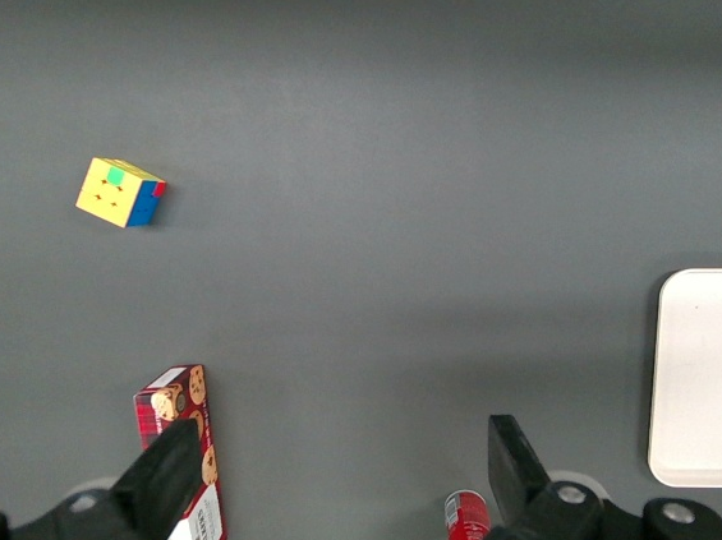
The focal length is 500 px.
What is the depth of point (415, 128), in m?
0.559
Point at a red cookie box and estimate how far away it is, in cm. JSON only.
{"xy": [175, 396], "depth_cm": 52.8}
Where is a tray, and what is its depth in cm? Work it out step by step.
Position in the image: (718, 381)
Edge pixels: (714, 268), (714, 488)
Apparent size = 488 - 268 = 220 px
Actual size ≈ 26.8 cm
Depth = focal length × actual size / apparent size = 500 × 26.8 / 220 = 60.9 cm
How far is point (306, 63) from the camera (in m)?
0.554
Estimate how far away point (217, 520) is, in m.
0.597
